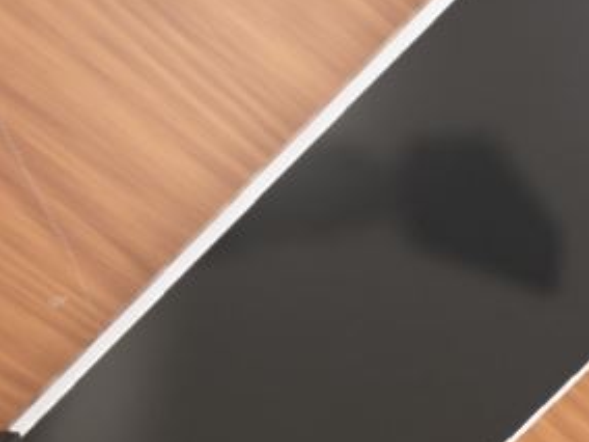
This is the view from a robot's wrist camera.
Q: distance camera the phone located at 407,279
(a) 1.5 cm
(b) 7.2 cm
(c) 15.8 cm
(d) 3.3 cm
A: (c)
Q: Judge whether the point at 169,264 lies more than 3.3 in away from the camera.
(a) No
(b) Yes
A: (b)
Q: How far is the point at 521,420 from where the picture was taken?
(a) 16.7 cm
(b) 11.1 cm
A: (a)
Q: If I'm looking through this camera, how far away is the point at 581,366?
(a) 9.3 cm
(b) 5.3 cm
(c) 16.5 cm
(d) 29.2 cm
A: (c)
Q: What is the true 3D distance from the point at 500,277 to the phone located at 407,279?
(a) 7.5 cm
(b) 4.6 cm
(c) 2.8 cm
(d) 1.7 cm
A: (d)
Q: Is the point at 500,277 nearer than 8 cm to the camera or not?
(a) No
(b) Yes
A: (a)
